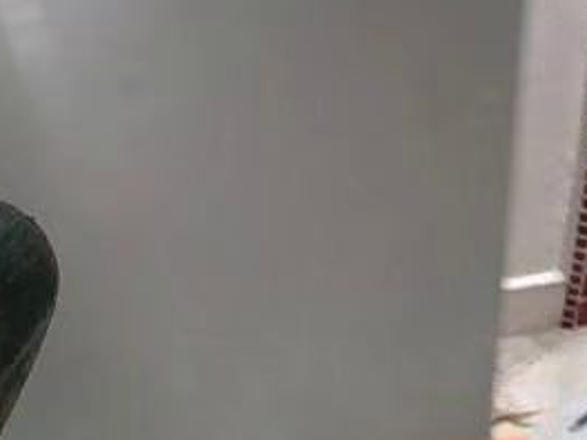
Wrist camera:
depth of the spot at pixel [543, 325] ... 119.1 centimetres.
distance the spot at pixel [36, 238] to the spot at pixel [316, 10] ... 35.7 centimetres.
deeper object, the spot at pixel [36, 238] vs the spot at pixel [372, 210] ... The spot at pixel [372, 210].
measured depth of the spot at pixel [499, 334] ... 60.8 centimetres.
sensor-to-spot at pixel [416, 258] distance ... 54.7 centimetres.
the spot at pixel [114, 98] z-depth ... 43.2 centimetres.
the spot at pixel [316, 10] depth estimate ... 43.8 centimetres.
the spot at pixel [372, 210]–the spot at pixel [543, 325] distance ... 74.6 centimetres.
